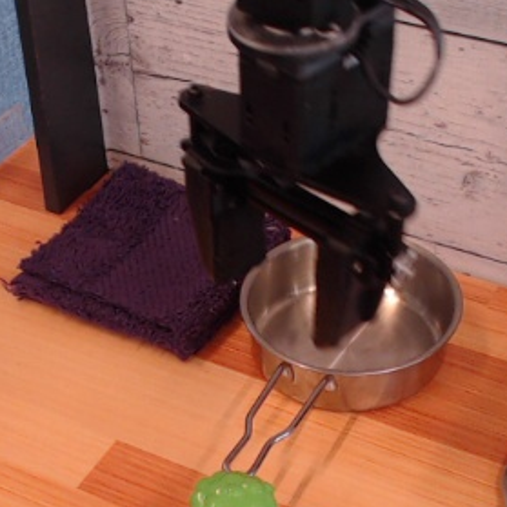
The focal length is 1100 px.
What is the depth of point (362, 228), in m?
0.359
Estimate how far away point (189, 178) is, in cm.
40.0
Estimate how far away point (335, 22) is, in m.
0.335
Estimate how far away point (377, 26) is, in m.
0.349
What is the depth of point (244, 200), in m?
0.416
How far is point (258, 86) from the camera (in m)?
0.351
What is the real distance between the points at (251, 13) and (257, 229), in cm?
10.9
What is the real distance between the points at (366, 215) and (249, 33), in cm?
6.9
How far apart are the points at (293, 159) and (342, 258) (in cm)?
3.6
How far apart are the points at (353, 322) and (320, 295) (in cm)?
2.5
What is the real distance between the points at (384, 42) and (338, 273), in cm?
7.5
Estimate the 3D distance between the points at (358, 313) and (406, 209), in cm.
6.1
